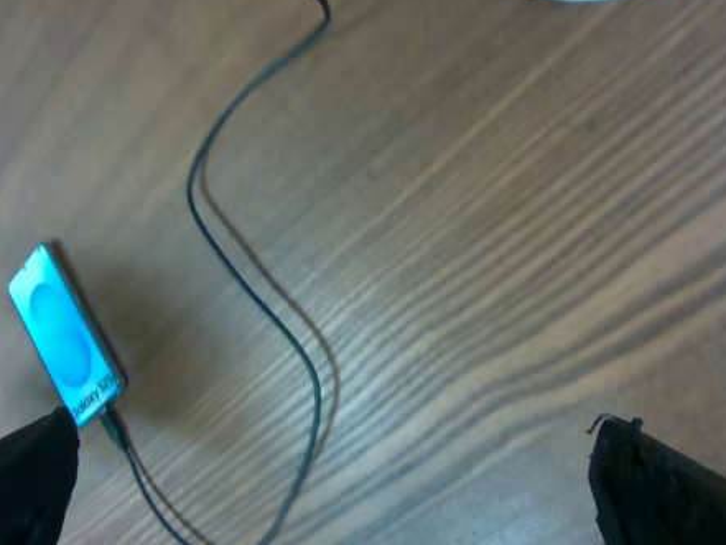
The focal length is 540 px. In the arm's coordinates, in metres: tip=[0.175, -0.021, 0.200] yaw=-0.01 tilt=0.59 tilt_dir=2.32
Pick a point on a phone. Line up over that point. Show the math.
Phone: pixel (68, 338)
Spot straight below the gripper: (504, 308)
Offset right in the picture ≈ -0.339 m
Offset up in the picture ≈ -0.044 m
Picture right, in the arm's axes = (cos(yaw), sin(yaw)) = (cos(-0.01), sin(-0.01)) = (1.000, -0.010)
Picture up, in the arm's axes = (-sin(yaw), cos(yaw)) = (0.010, 1.000)
Move = offset right × picture right + offset up × picture up = -0.339 × (1.000, -0.010) + (-0.044) × (0.010, 1.000) = (-0.339, -0.041) m
Target = tip + move = (0.175, -0.021) + (-0.339, -0.041) = (-0.164, -0.062) m
Distance to move = √((-0.339)² + (-0.041)²) = 0.341 m
Lined up before moving (within 0.02 m)? 0.341 ≥ 0.02, so no
